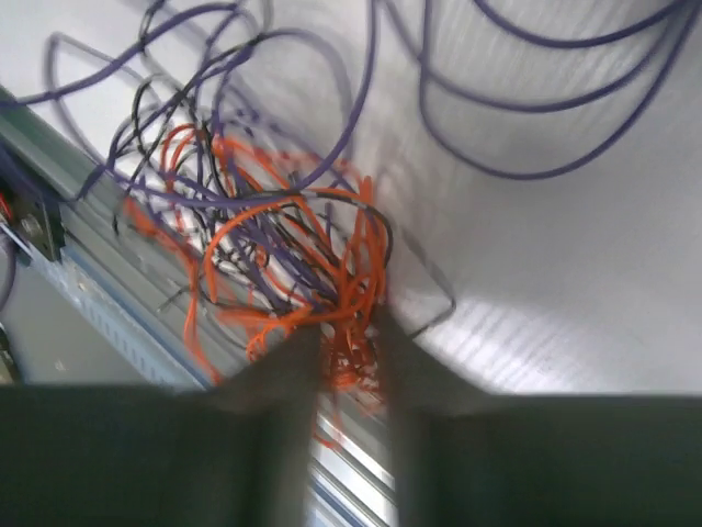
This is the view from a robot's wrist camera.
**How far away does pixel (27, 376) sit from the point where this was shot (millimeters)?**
Pixel (27, 376) sits about 605 millimeters away.

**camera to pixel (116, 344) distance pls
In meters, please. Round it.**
Somewhere near 0.35 meters.

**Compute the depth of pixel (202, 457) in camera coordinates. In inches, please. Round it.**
Close to 2 inches.

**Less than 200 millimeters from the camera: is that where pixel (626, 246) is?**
Yes

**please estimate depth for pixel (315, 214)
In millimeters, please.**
It's about 158 millimeters away.

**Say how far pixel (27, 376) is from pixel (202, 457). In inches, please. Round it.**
Roughly 28 inches.

